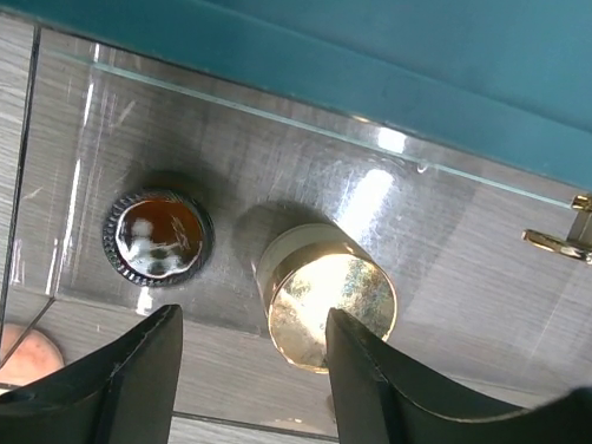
Determine the left-right offset of the gold-capped bottle near (335, 295) from the fingertips. I need it in cm. Roughly is fine.
Answer:
right by 3 cm
Guess how far the gold-capped bottle near (335, 295) is from the lens. I need it in cm. Roughly is fine.
Answer:
17 cm
